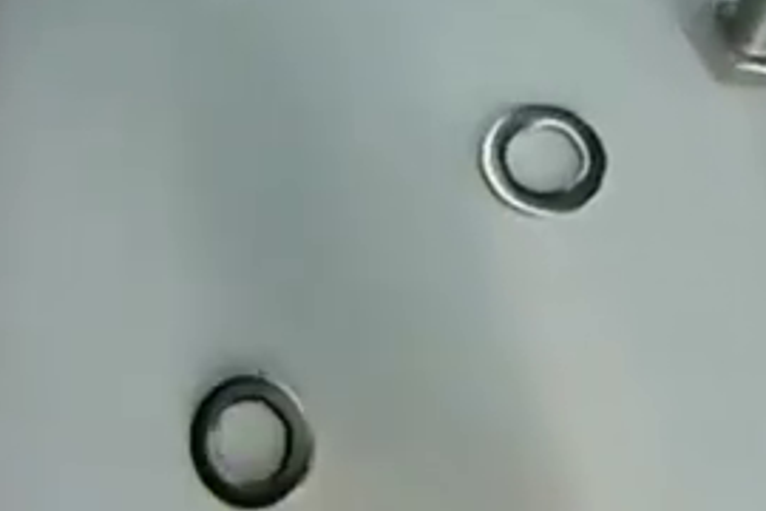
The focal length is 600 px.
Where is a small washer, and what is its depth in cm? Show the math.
Position in the image: (526, 117)
Opposite edges: (480, 160), (605, 160)
Span in the image = 605 - 480 = 125 px
Real span: about 3.5 cm
Distance from the camera = focal length * real span / span in the image = 600 * 3.5 / 125 = 16.8 cm
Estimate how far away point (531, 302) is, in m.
0.15
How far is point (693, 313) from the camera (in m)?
0.15
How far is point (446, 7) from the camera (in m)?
0.17
